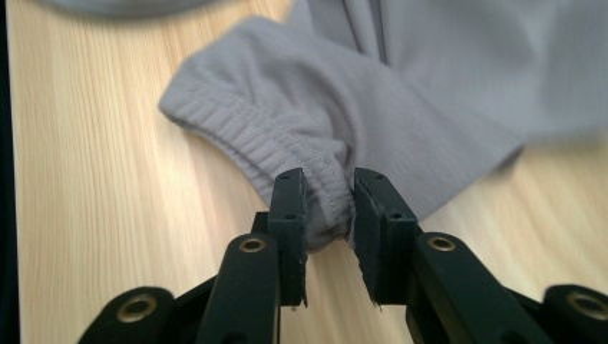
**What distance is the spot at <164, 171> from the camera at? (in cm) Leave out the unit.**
15.4

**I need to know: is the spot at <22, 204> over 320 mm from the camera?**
no

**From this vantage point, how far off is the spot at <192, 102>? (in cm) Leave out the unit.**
14.3

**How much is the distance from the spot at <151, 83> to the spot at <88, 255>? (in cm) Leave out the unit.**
9.3

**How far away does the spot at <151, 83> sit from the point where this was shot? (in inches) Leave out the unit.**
6.7

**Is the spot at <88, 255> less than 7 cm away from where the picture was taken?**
no

